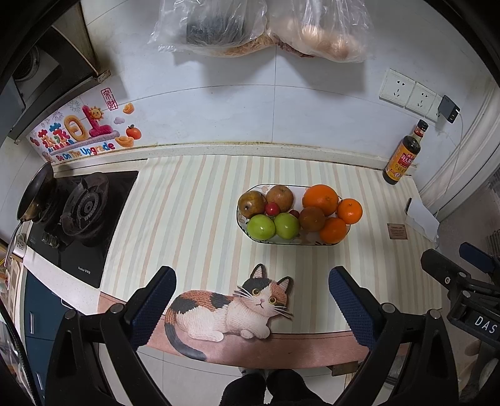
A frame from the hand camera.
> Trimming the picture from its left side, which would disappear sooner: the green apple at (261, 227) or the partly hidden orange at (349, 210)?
the green apple
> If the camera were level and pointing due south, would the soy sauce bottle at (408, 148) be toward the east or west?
west
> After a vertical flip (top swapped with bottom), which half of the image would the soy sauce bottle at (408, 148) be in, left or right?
right
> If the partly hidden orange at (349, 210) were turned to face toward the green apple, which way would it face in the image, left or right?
left
